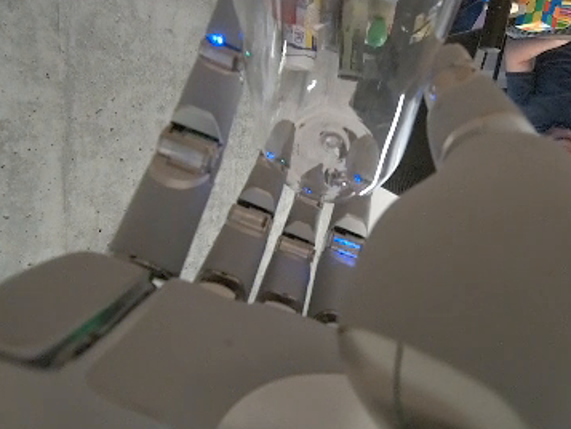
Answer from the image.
Camera distance of point column 155, row 82? Reply in plain English. The distance between the camera and point column 155, row 82 comes out to 654 mm.
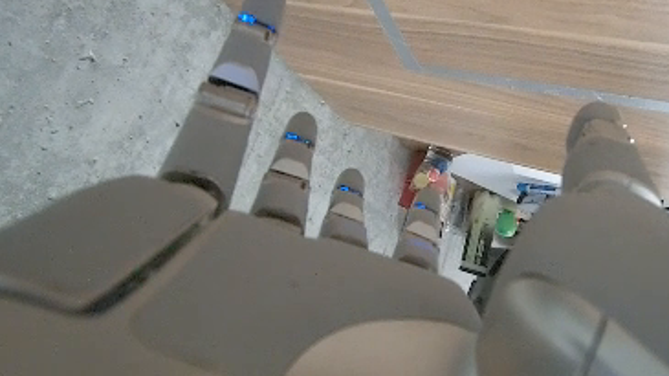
Camera distance of point column 504, row 193? Reply in plain English. The distance between the camera and point column 504, row 193 comes out to 1029 mm.
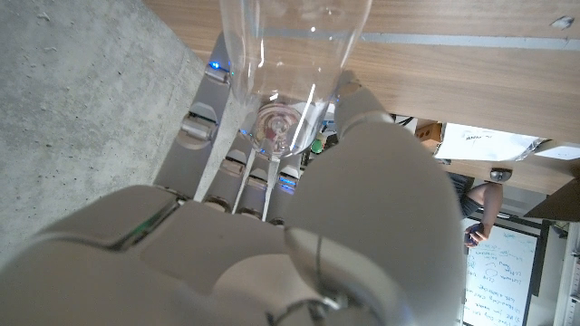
Camera distance of point column 453, row 108? Reply in plain English. The distance between the camera and point column 453, row 108 comes out to 435 mm.
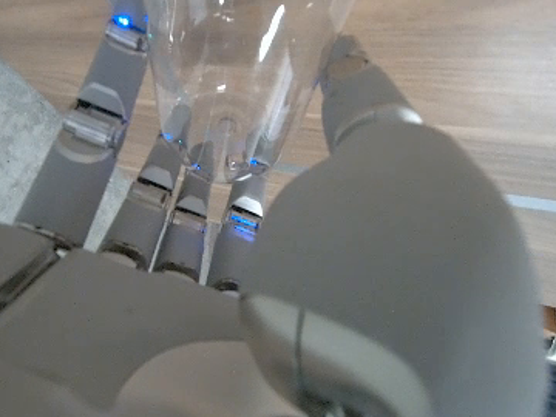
Camera distance of point column 416, row 48? Reply in plain English. The distance between the camera and point column 416, row 48 comes out to 208 mm.
